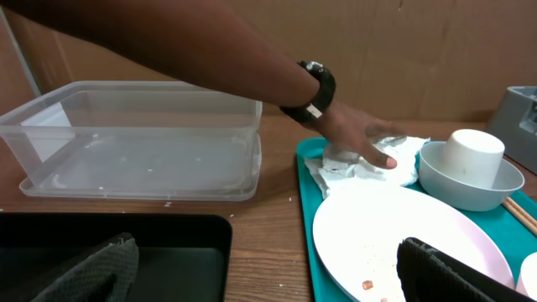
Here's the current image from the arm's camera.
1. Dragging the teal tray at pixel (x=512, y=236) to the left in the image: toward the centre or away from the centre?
toward the centre
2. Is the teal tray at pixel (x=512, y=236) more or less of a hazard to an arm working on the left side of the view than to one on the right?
less
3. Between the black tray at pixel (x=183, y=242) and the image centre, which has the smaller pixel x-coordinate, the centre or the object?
the object
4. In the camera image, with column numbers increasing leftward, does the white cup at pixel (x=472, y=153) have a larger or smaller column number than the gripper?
smaller
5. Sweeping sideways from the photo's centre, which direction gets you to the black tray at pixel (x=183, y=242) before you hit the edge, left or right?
left
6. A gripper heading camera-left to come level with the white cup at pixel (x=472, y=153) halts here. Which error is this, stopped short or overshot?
overshot
